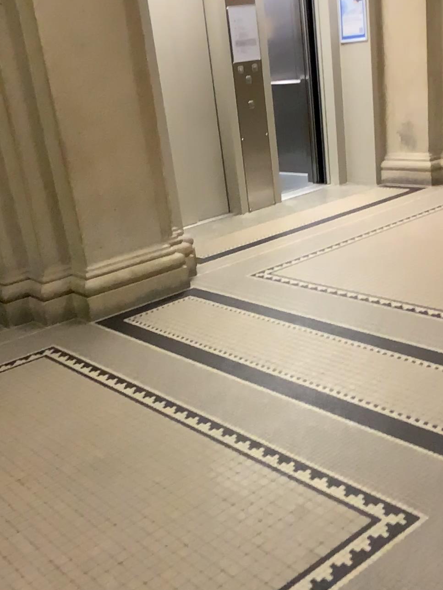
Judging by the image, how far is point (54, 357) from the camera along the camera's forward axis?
3.74m

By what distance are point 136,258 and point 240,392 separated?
1.65 meters

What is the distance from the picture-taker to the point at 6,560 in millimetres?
2187

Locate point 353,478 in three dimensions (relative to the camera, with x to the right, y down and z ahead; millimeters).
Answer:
(434, 603, 2348)

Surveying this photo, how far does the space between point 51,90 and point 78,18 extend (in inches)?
16.4

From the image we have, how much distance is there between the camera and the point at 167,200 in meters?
4.61

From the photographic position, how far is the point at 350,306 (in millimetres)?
3888

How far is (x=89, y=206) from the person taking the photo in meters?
4.31

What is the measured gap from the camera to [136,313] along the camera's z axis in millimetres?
4223

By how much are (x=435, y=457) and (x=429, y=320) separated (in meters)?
1.27

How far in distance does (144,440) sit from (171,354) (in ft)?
2.69

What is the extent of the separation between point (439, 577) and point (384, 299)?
7.26 ft

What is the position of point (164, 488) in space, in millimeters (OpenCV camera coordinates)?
(-195, 660, 2462)

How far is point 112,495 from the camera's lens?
2462 millimetres

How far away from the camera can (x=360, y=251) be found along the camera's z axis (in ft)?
15.9

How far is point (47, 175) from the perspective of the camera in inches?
167

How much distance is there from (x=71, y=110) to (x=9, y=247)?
0.90 meters

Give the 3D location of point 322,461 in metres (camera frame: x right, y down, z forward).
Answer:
(0.35, 0.58, 2.48)
